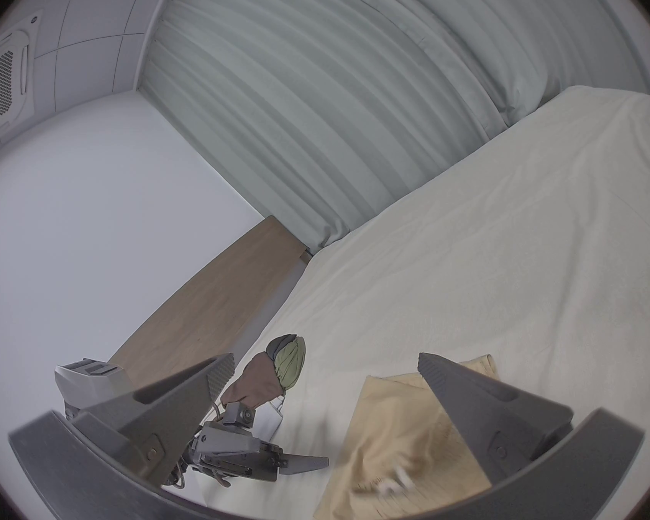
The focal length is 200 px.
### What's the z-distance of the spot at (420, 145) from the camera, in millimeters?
858 mm.

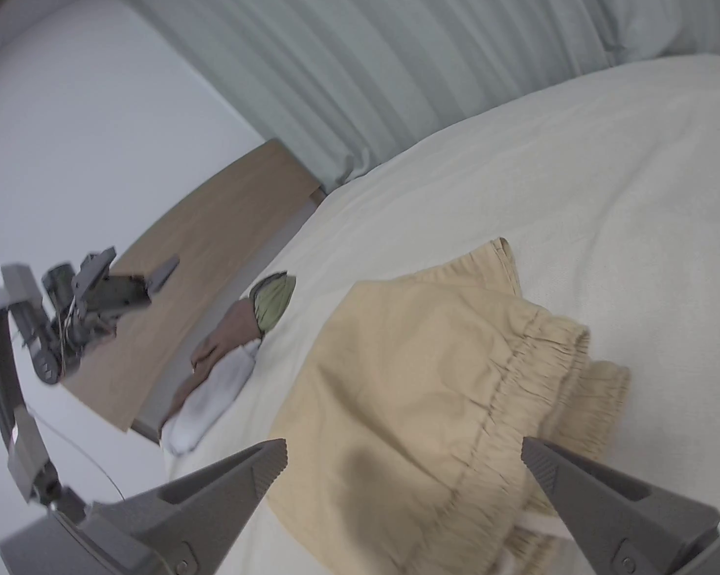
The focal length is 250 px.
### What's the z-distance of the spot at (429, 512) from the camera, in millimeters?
94 mm.

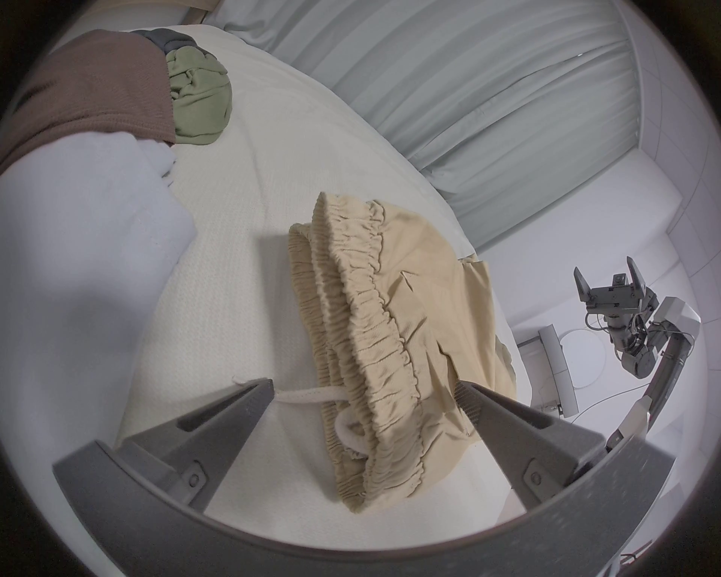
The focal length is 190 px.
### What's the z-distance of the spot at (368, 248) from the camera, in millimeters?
90 mm.

